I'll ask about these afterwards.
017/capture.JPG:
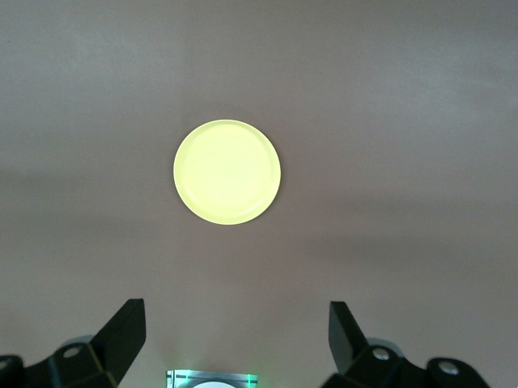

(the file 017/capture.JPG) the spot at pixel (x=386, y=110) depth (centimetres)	53.5
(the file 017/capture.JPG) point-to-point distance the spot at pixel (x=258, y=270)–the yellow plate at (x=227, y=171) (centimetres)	20.0
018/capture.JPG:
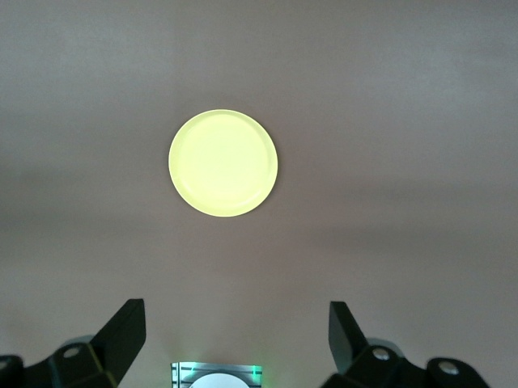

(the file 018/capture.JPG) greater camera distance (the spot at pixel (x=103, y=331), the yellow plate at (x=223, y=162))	yellow plate at (x=223, y=162)
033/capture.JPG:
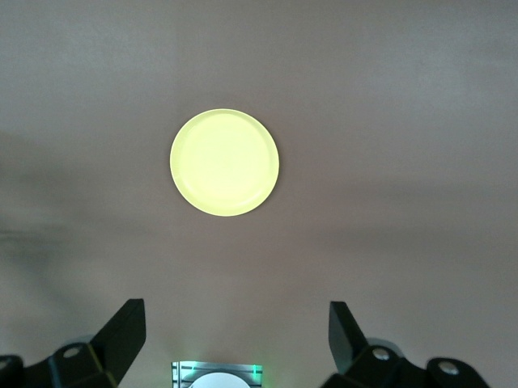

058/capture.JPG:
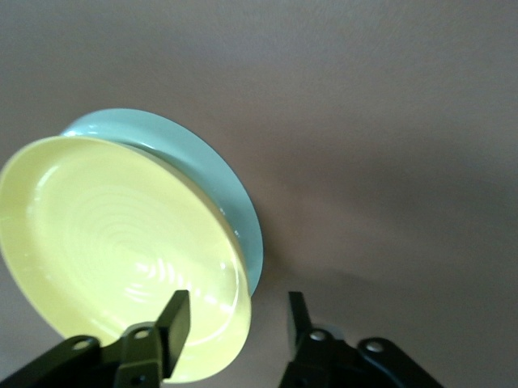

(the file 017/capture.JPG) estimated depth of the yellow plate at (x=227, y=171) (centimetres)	55.4
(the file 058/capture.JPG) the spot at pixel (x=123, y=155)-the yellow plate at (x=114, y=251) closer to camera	spot at pixel (x=123, y=155)
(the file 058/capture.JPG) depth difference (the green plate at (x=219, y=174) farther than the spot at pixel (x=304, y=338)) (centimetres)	7.6
